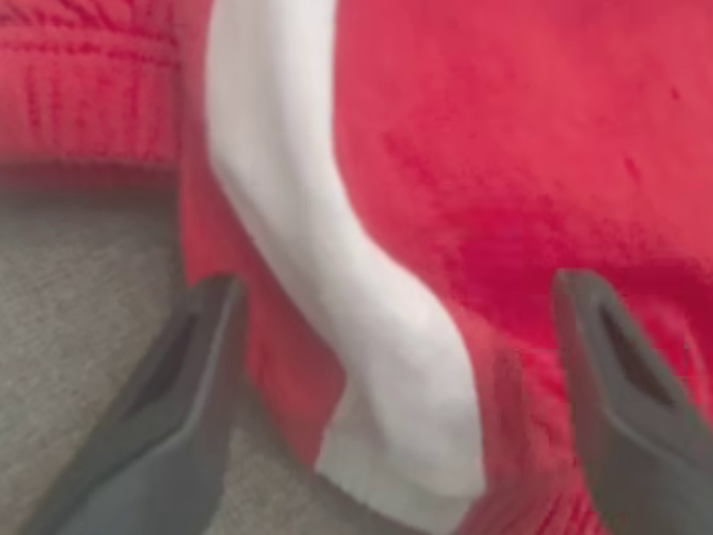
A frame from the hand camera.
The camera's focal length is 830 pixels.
Is the surface at 24,417 more distant from the camera than 5.5cm? Answer yes or no. yes
Which is farther out, the surface at 88,373 or the surface at 109,507? Use a full sentence. Comparing how far the surface at 88,373 and the surface at 109,507 are from the camera, the farther is the surface at 88,373.
From the camera, how far is the surface at 12,229? Report lengths in cm. Use a full sentence. Measured from the camera, the surface at 12,229 is 13.4cm away.
